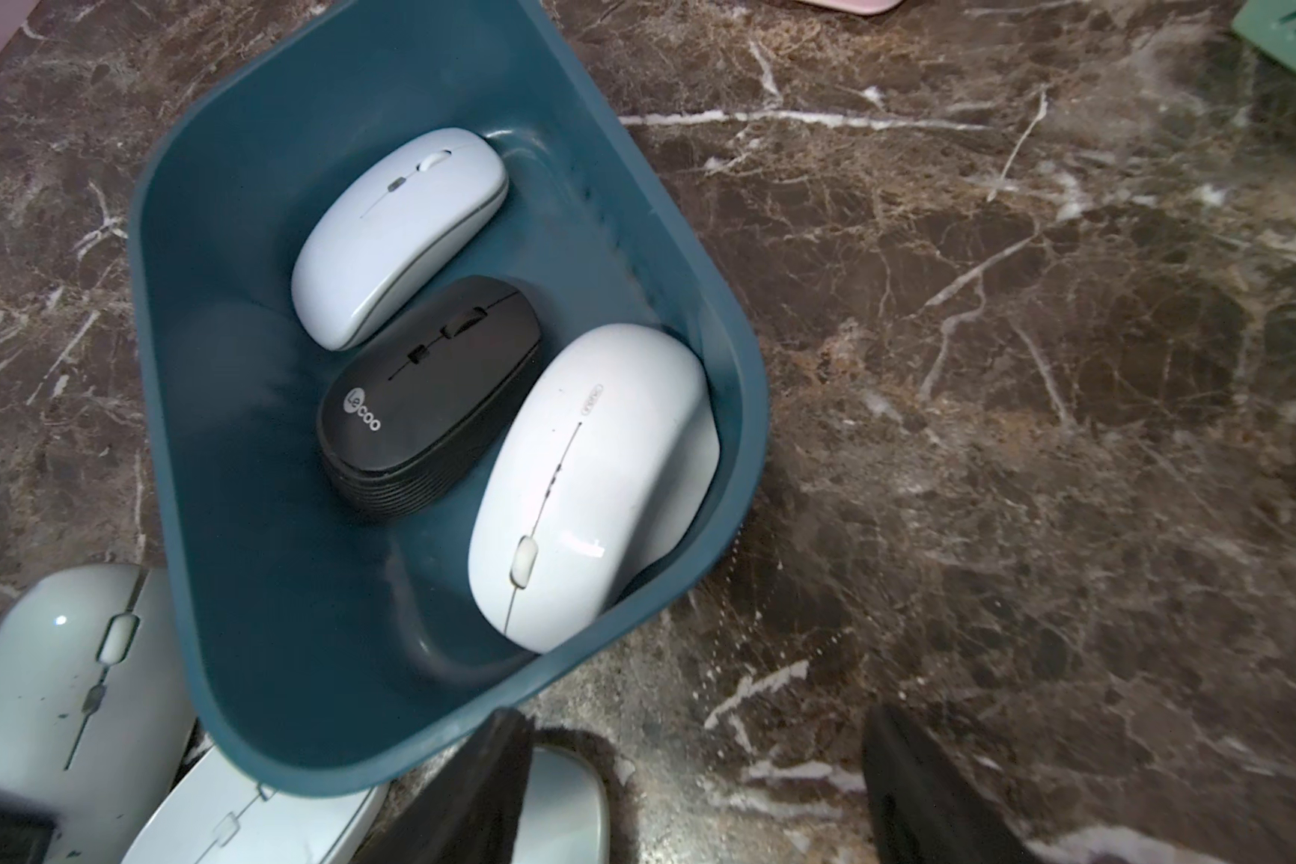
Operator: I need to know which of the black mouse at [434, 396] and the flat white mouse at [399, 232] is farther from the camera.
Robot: The flat white mouse.
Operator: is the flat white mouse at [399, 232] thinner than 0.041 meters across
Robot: No.
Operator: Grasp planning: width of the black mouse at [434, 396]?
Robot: 5.7 centimeters.
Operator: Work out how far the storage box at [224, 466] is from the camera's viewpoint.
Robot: 16.2 centimeters.
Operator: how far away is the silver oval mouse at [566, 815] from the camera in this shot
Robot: 14.7 centimeters.
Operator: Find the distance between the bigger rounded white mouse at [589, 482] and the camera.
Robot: 15.5 centimeters.
